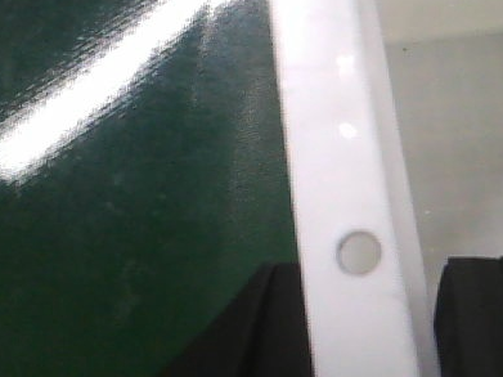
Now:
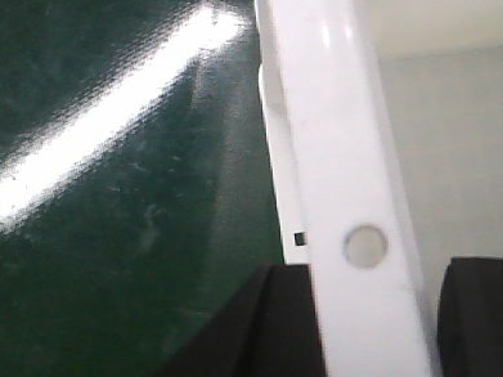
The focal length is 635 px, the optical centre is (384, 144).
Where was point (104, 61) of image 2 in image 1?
[72, 55]
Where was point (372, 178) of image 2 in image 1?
moved
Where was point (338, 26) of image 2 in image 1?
moved
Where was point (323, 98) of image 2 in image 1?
moved
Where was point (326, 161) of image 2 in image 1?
moved
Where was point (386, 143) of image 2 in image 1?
moved
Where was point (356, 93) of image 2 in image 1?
moved
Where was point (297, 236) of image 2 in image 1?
hidden
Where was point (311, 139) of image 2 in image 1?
moved
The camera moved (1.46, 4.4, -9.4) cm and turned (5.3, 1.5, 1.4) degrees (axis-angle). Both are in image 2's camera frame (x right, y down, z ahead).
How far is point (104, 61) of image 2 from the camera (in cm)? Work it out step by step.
Same point in image 1: (72, 55)
Lens distortion: small
With the camera's turn undone = (72, 55) rotated by (-5.3, -1.5, -1.4) degrees = (52, 121)
Parallax in y = 121 - 61 = 60 px
Pixels from centre = 121 - 144 = -23 px
Depth = (focal length * move down - pixels from centre * move ahead) / parallax = (635 * 4.4 - (-23) * (-9.4)) / 60 = (2794 - 216.2) / 60 = 2577.8 / 60 = 43.0 cm
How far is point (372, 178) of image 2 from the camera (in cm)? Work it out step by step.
Same point in image 1: it moved, so can't triangulate
Estimated depth: about 9.9 cm
